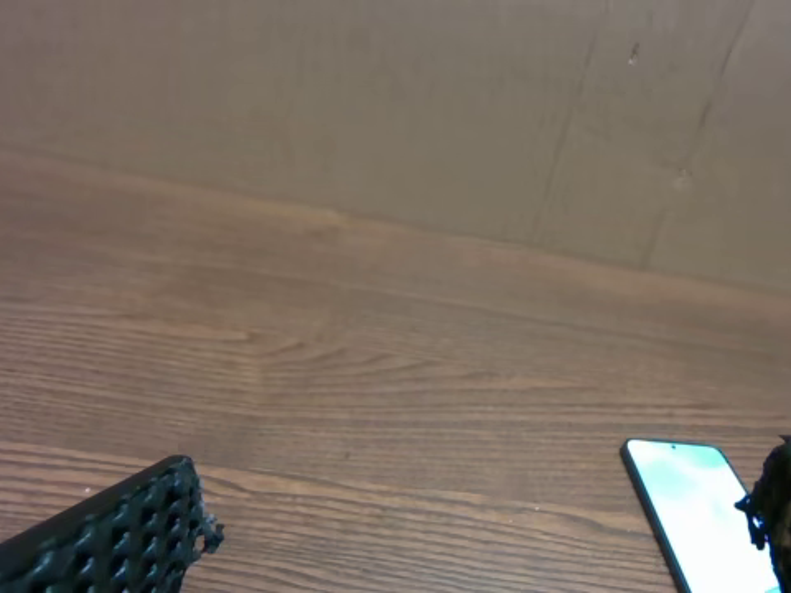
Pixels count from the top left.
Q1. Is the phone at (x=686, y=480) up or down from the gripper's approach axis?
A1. down

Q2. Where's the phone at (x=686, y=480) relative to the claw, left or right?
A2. right

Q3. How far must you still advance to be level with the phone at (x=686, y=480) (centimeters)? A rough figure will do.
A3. 19

